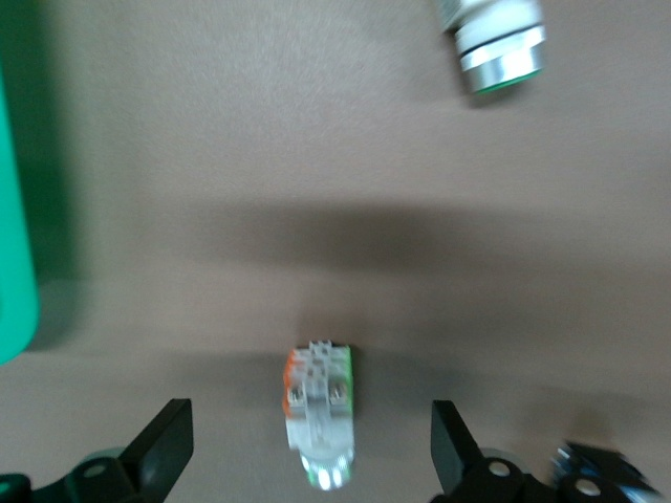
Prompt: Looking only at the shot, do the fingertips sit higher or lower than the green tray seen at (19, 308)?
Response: The fingertips are lower in the shot.

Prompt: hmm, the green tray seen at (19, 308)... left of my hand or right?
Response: The answer is left.

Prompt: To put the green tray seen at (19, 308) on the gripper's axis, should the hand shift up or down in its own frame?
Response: It's up in the gripper's frame.

